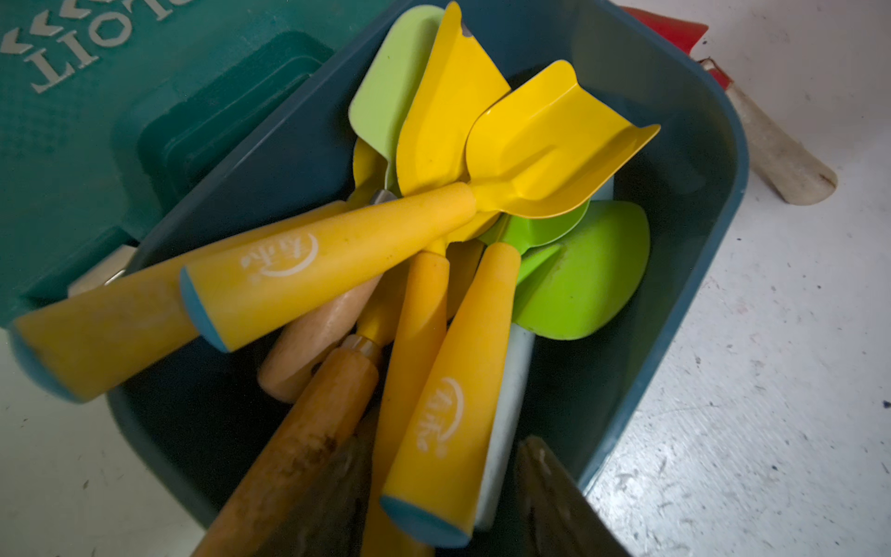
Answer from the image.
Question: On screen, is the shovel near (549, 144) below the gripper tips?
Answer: No.

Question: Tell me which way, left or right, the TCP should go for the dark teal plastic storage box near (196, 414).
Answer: Left.

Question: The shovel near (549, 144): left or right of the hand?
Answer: Right.

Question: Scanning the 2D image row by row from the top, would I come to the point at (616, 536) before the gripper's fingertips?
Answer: No.

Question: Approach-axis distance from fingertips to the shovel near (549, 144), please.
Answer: About 11.1 cm.

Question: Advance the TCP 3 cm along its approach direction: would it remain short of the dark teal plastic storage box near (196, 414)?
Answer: No.

